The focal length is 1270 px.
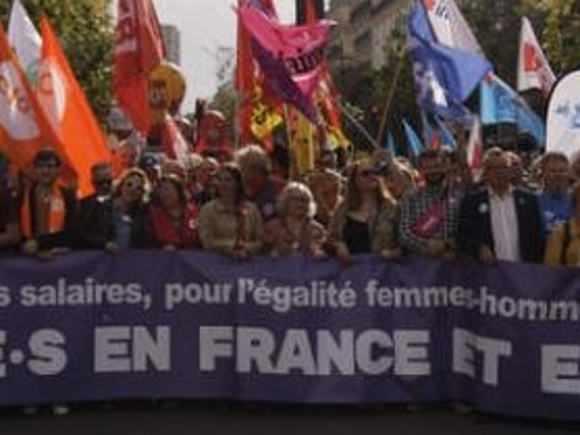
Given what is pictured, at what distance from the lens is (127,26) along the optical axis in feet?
33.8

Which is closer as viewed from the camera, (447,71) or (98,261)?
(98,261)

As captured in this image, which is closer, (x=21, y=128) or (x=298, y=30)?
(x=21, y=128)

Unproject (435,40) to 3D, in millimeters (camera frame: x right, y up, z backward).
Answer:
(1255, 1535, -11043)

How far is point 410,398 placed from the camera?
8061 mm

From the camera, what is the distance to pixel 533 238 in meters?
8.27

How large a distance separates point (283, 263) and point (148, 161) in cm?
561

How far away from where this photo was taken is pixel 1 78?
828 cm

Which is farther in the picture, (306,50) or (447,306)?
(306,50)

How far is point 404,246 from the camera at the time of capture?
8259mm

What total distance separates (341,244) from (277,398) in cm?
106

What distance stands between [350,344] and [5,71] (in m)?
2.87

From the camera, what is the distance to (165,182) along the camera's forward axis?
334 inches

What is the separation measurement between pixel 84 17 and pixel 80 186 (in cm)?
3898

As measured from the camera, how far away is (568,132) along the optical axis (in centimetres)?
1130

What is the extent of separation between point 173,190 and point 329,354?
4.98 ft

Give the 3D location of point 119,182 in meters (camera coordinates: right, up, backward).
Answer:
(-1.21, 0.25, -8.94)

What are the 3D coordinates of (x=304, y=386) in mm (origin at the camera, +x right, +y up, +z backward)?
(84, -1046, -8005)

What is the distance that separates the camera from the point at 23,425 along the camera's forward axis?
757 centimetres

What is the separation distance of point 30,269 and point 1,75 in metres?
1.36

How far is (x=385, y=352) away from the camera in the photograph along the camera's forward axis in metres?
8.07
